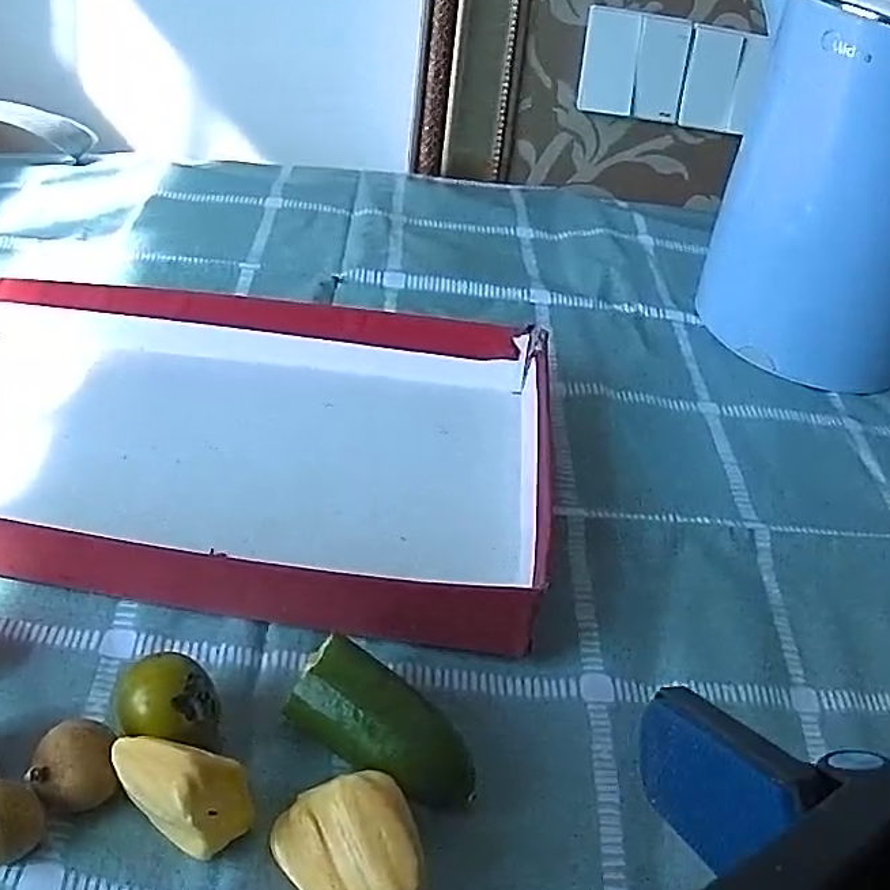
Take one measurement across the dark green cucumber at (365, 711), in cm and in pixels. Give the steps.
Physical size ≈ 6.7 cm
Edge pixels: (302, 670), (474, 782)
Size in the image = √((474 - 302)² + (782 - 670)²) = 205 px
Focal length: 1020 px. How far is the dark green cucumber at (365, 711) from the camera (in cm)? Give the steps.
Depth = focal length · physical size / size in the image = 1020 · 6.7 / 205 = 33.3 cm
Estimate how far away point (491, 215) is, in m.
0.717
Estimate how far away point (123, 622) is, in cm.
38.0
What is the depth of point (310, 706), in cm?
32.7
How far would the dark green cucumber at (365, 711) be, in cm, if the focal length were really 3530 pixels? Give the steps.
Depth = focal length · physical size / size in the image = 3530 · 6.7 / 205 = 115.4 cm
